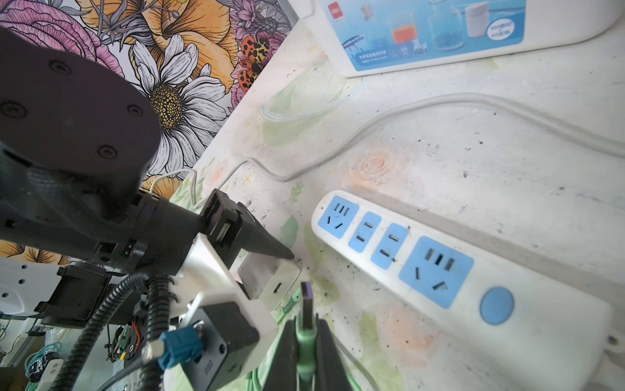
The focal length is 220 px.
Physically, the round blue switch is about 21 mm in length.
